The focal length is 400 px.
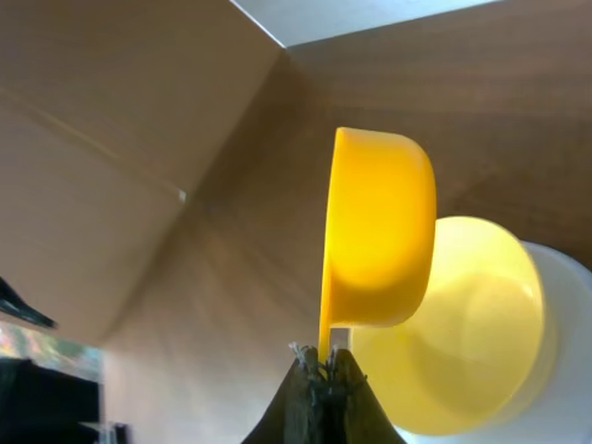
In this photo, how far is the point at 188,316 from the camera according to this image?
659 millimetres

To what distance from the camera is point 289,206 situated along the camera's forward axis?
578 millimetres

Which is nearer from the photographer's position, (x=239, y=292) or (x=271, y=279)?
(x=271, y=279)

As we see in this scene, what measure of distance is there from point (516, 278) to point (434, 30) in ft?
1.323

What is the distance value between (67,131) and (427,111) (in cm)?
73.4

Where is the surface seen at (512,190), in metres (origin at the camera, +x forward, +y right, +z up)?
(0.307, 0.174, 0.025)

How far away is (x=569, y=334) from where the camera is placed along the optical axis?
194mm

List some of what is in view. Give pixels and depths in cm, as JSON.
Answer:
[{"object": "bowl", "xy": [475, 322], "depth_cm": 23.6}, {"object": "scoop", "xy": [379, 228], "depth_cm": 9.9}]

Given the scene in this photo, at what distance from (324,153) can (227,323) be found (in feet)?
0.892

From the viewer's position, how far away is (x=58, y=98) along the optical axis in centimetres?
82.6

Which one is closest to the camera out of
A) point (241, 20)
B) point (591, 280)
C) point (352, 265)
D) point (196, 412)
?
point (352, 265)

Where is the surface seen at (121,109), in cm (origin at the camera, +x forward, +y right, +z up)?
(87.1, -36.3, 23.7)

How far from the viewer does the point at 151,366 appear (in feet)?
2.226

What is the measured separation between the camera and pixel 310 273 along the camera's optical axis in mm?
463

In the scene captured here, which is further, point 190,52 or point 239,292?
point 190,52

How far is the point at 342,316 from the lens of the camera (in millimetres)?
101

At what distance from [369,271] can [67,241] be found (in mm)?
943

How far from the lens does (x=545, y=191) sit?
11.20 inches
